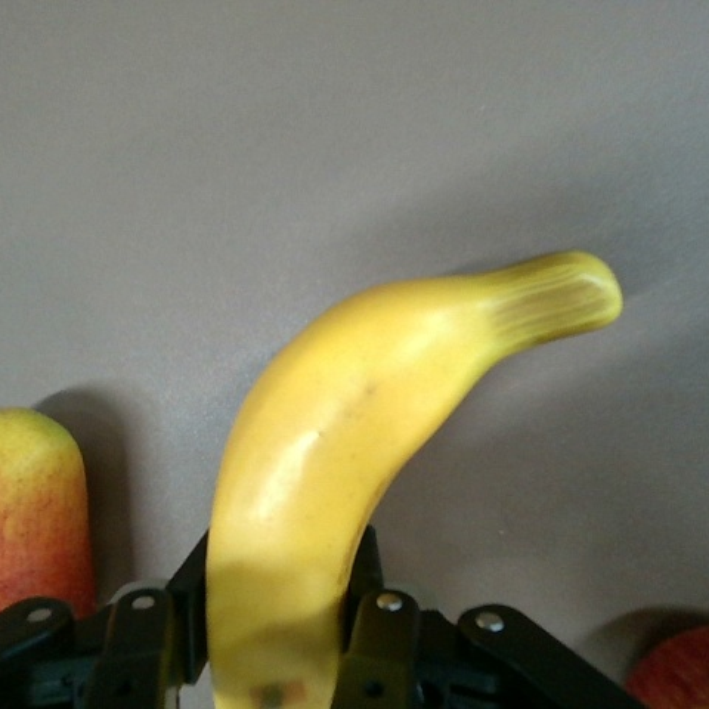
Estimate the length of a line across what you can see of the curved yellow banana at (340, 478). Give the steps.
Physical span ~ 10.7 cm
Edges: (210, 656), (493, 272)
Span in pixels = sqrt((493 - 210)**2 + (656 - 272)**2) = 477 px
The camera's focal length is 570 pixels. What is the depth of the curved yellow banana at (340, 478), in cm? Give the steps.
Depth = focal length * physical span / span in pixels = 570 * 10.7 / 477 = 12.8 cm
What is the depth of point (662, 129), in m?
0.154
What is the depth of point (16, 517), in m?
0.160
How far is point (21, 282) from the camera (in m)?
0.202
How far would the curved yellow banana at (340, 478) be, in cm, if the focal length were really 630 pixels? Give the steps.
Depth = focal length * physical span / span in pixels = 630 * 10.7 / 477 = 14.1 cm
